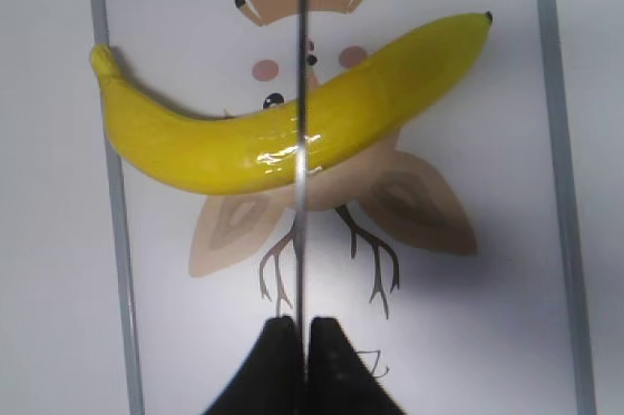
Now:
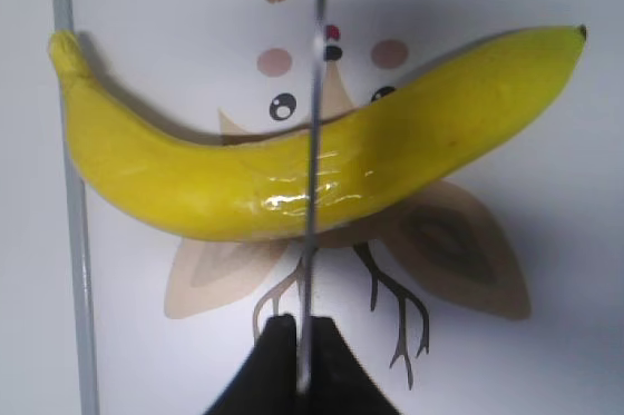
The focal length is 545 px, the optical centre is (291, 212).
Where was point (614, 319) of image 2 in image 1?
[543, 250]
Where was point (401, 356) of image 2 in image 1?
[378, 293]
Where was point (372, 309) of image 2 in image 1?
[353, 257]
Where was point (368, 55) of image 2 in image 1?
[336, 59]
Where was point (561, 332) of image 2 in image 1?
[502, 263]
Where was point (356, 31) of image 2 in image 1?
[326, 43]
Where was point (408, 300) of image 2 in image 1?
[380, 248]
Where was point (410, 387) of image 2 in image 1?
[387, 317]
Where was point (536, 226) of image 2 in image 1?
[475, 181]
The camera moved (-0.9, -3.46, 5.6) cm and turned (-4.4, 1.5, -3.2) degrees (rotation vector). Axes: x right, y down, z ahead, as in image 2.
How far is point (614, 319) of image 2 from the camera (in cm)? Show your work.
Same point in image 1: (543, 250)
Lens distortion: small
With the camera's turn undone = (543, 250) rotated by (4.4, -1.5, 3.2) degrees = (524, 221)
Shift in y = 221 - 319 = -98 px
Pixels from centre = 221 - 212 = 9 px
Depth = (focal length * move down - pixels from centre * move ahead) / shift = (545 * (-3.46) - 9 * 5.6) / (-98) = (-1885.7 - 50.4) / (-98) = -1936.1 / (-98) = 19.8 cm
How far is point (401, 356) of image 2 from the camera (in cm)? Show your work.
Same point in image 1: (378, 293)
Lens distortion: small
With the camera's turn undone = (378, 293) rotated by (4.4, -1.5, 3.2) degrees = (359, 255)
Shift in y = 255 - 356 = -101 px
Pixels from centre = 255 - 212 = 43 px
Depth = (focal length * move down - pixels from centre * move ahead) / shift = (545 * (-3.46) - 43 * 5.6) / (-101) = (-1885.7 - 240.8) / (-101) = -2126.5 / (-101) = 21.1 cm
